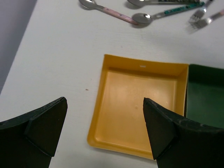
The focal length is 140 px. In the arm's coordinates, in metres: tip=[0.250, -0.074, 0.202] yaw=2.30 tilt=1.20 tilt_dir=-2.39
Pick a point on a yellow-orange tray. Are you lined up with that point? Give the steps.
Yellow-orange tray: at (143, 65)
Going straight down, the gripper lands at: (113, 117)
Offset right in the image ≈ 0.073 m
Offset up in the image ≈ 0.113 m
Image right, in the arm's axes = (cos(yaw), sin(yaw)) = (cos(2.30), sin(2.30)) = (-0.666, 0.746)
Image up, in the arm's axes = (-sin(yaw), cos(yaw)) = (-0.746, -0.666)
Move = offset right × image right + offset up × image up = 0.073 × (-0.666, 0.746) + 0.113 × (-0.746, -0.666) = (-0.133, -0.021) m
New position = tip + move = (0.250, -0.074) + (-0.133, -0.021) = (0.117, -0.095) m
Distance to move = √((-0.133)² + (-0.021)²) = 0.135 m
Lined up (within 0.02 m)? 0.135 ≥ 0.02, so no
